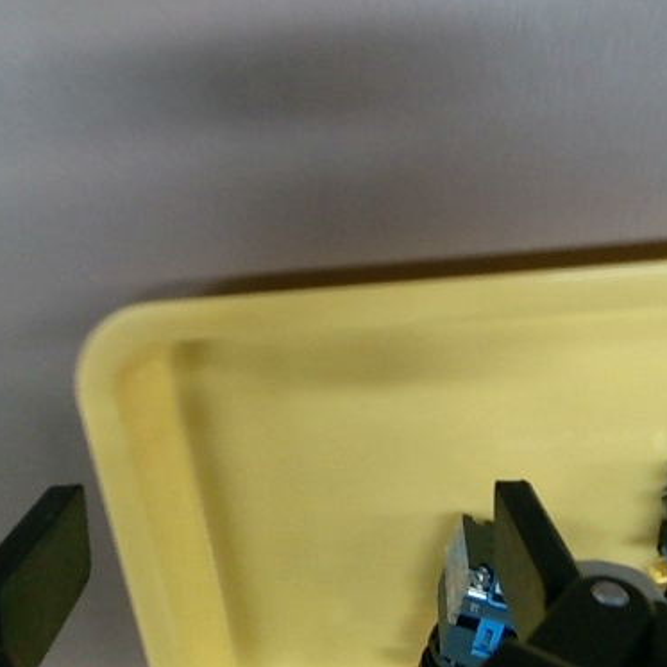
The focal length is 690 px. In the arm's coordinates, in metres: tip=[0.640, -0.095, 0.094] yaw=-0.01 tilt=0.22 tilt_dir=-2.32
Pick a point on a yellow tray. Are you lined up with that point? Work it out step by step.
Yellow tray: at (294, 444)
Where the gripper would land: (344, 329)
Gap right in the image: about -0.020 m
Gap up in the image: about -0.051 m
Image right, in the arm's axes = (cos(yaw), sin(yaw)) = (cos(-0.01), sin(-0.01)) = (1.000, -0.010)
Image up, in the arm's axes = (-sin(yaw), cos(yaw)) = (0.010, 1.000)
Move = gap right * image right + gap up * image up = -0.020 * (1.000, -0.010) + (-0.051) * (0.010, 1.000) = (-0.021, -0.051) m
Target = tip + move = (0.640, -0.095) + (-0.021, -0.051) = (0.619, -0.146) m
Distance to move = sqrt((-0.021)^2 + (-0.051)^2) = 0.055 m
Lined up (within 0.02 m)? 0.055 >= 0.02, so no
